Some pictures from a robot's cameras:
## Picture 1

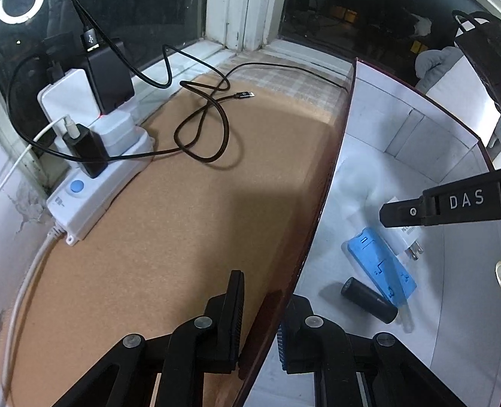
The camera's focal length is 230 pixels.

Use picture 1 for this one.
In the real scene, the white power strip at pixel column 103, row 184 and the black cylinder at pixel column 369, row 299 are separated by 23.9 centimeters, point to point.
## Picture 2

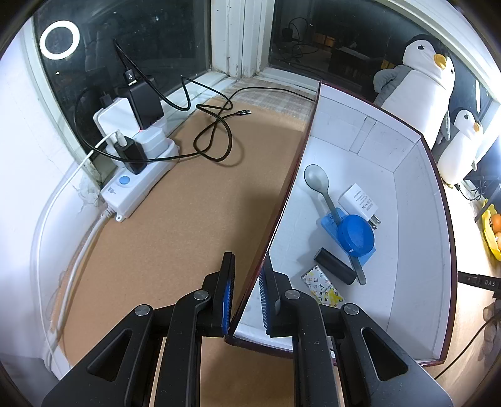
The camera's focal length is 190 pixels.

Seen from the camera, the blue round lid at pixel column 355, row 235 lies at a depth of 18.6 centimeters.
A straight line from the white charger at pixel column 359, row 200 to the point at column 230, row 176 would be 16.8 centimeters long.
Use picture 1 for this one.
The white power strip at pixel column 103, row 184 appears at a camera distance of 17.5 centimeters.
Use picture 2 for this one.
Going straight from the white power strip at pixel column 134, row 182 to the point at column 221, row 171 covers 11.5 centimeters.
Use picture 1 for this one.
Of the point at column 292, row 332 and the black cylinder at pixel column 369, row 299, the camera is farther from the black cylinder at pixel column 369, row 299.
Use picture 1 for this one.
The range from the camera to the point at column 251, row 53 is 39.4 centimeters.
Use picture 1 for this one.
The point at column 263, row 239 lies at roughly 19.0 centimeters from the camera.
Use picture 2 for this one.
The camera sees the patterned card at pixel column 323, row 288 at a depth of 17.2 centimeters.
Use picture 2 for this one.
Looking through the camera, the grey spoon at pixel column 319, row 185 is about 24.0 centimeters away.
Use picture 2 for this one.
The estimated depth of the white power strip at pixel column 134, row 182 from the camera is 20.6 centimeters.
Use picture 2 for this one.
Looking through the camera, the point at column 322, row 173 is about 24.4 centimeters away.
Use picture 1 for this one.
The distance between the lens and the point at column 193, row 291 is 16.1 centimeters.
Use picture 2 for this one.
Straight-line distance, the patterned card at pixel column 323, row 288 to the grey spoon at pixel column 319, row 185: 13.2 centimeters.
